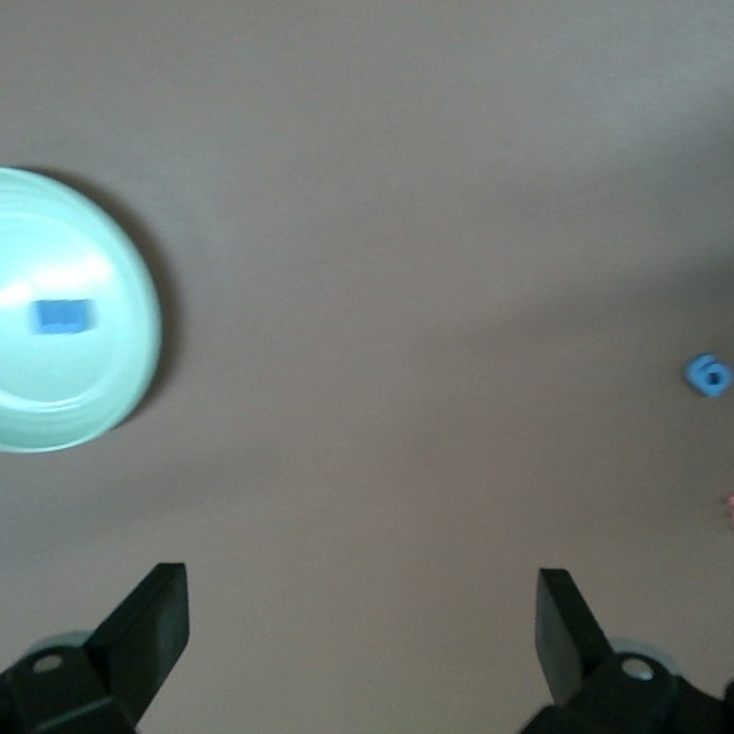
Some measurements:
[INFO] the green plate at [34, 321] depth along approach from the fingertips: 26.9 cm
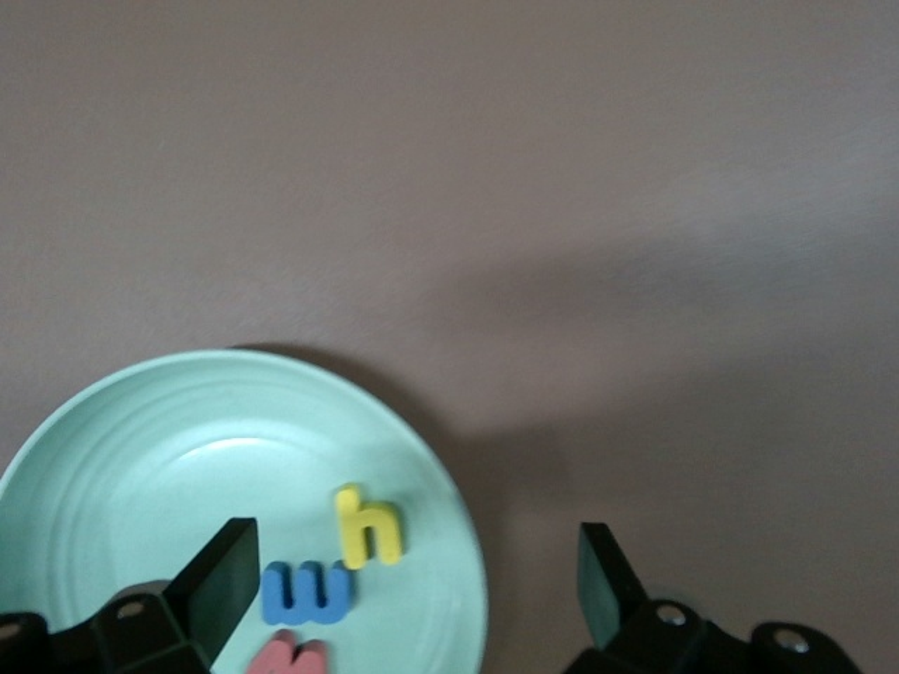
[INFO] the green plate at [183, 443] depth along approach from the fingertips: 6.7 cm
